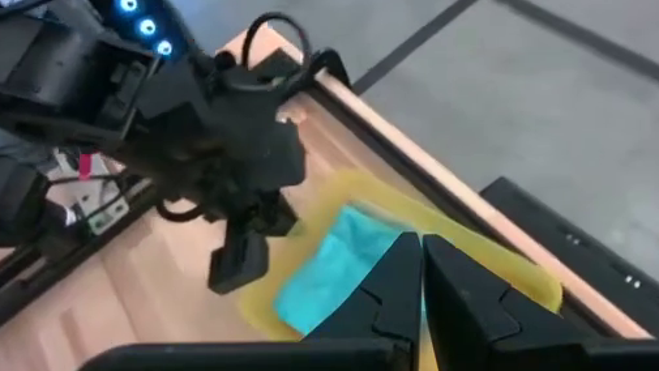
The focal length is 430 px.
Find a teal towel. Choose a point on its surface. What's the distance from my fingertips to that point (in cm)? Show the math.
Where the fingertips would meet: at (432, 250), depth ≈ 10.9 cm
Teal towel: at (359, 239), depth ≈ 47.2 cm
Forward = object depth − fingertip depth = 47.2 − 10.9 = 36.3 cm
Right of the fingertips ≈ -4.5 cm
Down from the fingertips ≈ 5.0 cm
Straight-line distance = √(forward² + right² + down²) = √(36.3² + (-4.5)² + 5.0²) = 36.9 cm
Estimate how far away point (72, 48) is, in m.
0.27
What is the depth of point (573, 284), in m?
0.41
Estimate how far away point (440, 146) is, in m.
1.51
